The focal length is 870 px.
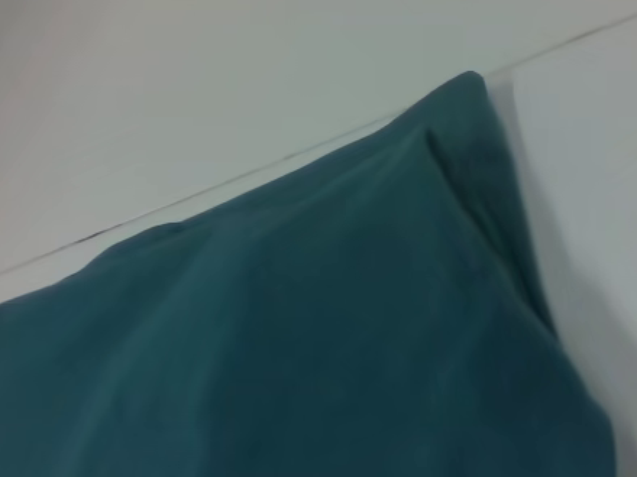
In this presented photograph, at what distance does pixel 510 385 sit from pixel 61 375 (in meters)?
0.204

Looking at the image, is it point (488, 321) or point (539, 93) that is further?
point (539, 93)

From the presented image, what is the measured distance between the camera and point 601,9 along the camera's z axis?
1.184 feet

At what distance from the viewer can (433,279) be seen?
299mm

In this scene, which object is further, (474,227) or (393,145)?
(393,145)

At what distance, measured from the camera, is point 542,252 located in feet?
0.971

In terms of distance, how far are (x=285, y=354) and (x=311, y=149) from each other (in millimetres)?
120

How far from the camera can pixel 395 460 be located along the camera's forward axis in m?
0.263

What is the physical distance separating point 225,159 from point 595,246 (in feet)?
0.652

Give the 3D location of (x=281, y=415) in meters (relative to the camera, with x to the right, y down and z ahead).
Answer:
(-0.013, 0.060, 0.295)

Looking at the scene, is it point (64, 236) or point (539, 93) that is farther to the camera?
point (64, 236)

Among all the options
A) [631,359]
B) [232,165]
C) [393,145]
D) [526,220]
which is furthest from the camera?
[232,165]

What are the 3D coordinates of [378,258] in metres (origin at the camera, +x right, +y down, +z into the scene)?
(0.022, 0.007, 0.318)

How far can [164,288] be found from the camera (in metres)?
0.377

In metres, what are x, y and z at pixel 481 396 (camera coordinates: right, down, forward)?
(0.049, 0.048, 0.261)

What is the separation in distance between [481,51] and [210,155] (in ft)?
0.458

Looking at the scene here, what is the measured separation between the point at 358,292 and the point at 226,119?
0.169 meters

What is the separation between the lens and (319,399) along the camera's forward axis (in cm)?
29.2

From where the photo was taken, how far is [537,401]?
0.254m

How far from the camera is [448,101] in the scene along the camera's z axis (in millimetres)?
361

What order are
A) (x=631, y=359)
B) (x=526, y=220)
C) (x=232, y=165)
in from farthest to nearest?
(x=232, y=165)
(x=526, y=220)
(x=631, y=359)

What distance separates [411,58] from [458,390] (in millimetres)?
189

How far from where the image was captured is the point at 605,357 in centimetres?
25.9
